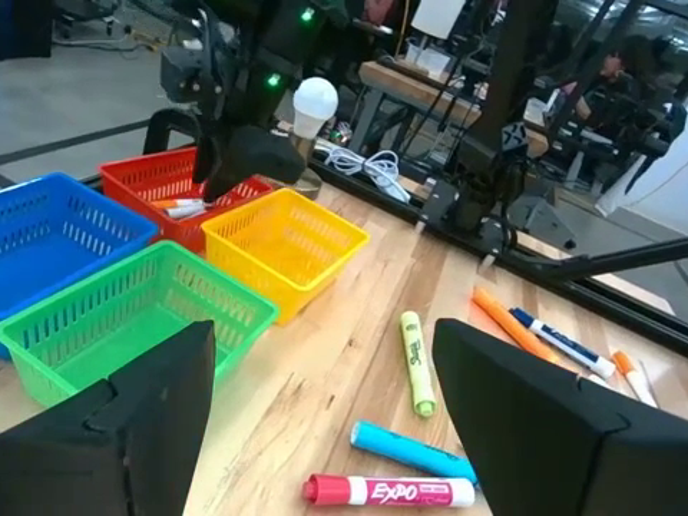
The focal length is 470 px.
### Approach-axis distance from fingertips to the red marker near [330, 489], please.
around 125mm

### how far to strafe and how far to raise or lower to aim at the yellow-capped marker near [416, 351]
108mm right and 166mm down

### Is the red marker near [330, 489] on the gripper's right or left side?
right

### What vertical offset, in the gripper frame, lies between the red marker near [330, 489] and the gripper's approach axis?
174mm down

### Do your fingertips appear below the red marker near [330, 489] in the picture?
no

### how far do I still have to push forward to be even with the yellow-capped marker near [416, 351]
around 276mm

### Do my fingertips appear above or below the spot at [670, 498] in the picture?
above

